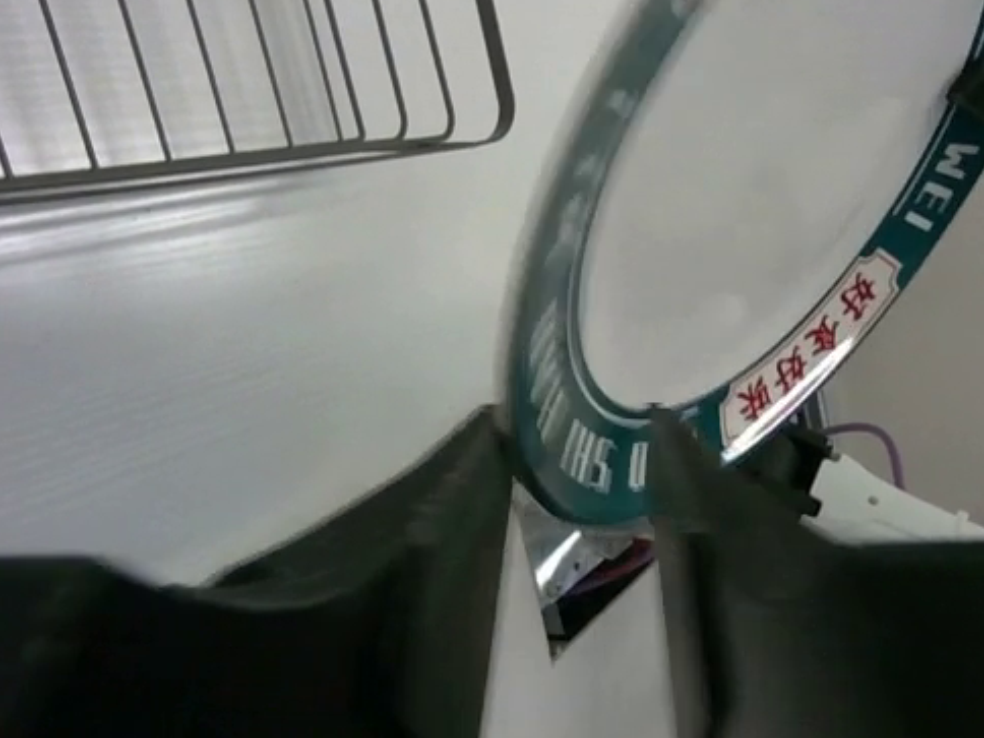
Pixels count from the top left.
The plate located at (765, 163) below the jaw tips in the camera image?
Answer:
no
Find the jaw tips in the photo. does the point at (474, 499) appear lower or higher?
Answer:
lower
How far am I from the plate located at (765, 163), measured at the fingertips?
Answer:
8.3 cm
